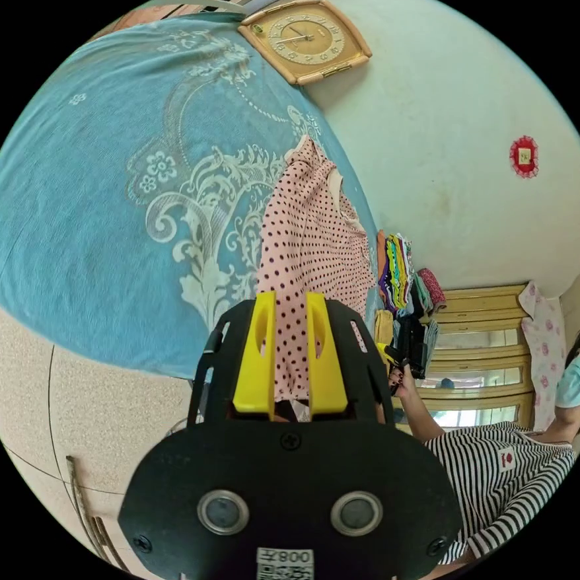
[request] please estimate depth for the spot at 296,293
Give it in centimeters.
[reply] 31.7 centimeters.
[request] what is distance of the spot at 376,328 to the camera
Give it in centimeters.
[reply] 100.5 centimeters.
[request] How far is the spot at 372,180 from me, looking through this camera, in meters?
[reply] 0.991 meters.
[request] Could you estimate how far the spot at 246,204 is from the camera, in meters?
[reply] 0.302 meters.
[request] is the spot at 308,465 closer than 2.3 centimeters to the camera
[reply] No.
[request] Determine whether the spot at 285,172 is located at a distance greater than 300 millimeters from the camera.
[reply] Yes.
